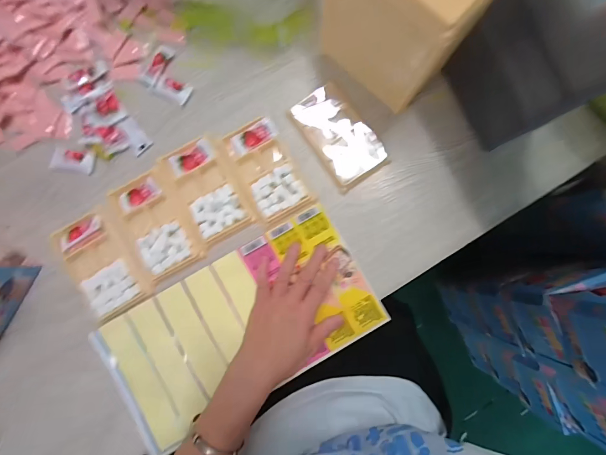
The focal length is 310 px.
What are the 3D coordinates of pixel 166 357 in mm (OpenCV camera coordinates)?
(-167, 160, 384)

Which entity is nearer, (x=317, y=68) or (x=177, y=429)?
(x=177, y=429)

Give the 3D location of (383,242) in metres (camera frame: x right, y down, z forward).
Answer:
(0.104, 0.020, 0.407)

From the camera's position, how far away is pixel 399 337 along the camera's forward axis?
20.66 inches

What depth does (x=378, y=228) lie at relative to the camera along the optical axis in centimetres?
41.0

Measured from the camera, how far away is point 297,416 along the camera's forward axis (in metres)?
0.362

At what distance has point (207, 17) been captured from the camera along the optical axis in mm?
441

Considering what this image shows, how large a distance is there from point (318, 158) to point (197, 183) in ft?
0.528

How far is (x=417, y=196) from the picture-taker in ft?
1.352

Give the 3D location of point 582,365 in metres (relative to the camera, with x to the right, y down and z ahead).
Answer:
(0.429, 0.211, 0.480)

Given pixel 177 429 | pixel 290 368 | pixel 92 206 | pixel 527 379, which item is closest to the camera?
pixel 290 368

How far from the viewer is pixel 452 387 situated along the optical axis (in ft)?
3.334

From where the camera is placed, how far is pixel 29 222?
16.20 inches

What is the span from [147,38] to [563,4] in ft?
1.552

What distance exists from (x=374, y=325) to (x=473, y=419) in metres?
0.905

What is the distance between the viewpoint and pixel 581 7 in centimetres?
24.8

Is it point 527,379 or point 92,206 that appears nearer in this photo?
point 92,206

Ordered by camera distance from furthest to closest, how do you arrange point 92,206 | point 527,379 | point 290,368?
point 527,379 → point 92,206 → point 290,368

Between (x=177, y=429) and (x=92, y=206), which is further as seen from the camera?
(x=92, y=206)

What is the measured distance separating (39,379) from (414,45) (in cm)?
59.2

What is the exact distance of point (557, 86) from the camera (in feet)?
0.945

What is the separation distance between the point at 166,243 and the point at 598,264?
801 millimetres

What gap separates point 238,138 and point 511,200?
0.363 metres
